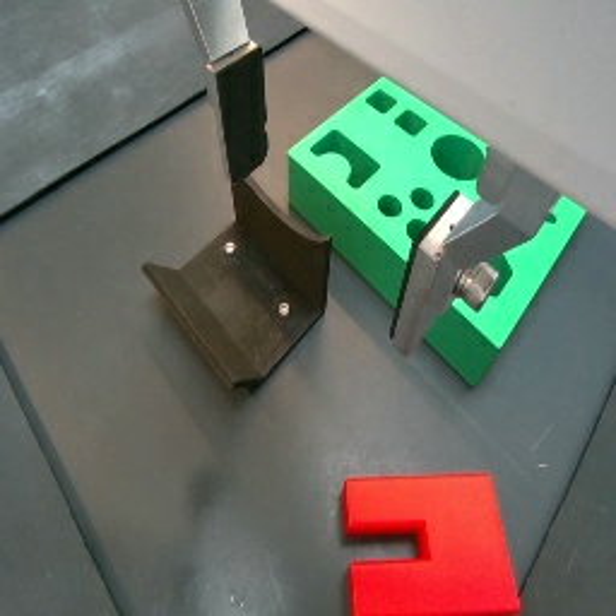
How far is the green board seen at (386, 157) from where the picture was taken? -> around 36.3 cm
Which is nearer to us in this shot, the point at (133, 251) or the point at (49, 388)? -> the point at (49, 388)
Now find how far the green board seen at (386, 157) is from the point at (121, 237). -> around 27.1 cm
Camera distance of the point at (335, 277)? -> around 36.0 cm
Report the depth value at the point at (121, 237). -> around 38.0 cm
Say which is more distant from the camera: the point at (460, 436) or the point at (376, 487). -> the point at (460, 436)
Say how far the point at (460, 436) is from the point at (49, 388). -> around 33.4 cm
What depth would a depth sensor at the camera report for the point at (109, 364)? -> around 31.7 cm
